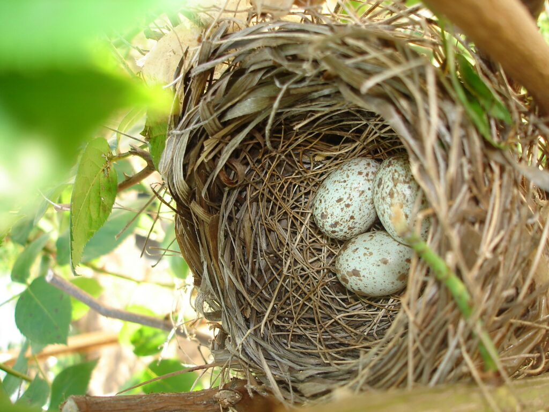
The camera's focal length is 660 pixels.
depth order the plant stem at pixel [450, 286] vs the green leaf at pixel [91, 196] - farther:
the green leaf
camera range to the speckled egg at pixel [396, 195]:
18 centimetres
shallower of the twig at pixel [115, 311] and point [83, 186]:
point [83, 186]
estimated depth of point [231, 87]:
17 centimetres
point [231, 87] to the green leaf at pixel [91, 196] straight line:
5 centimetres
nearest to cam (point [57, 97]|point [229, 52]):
point [57, 97]
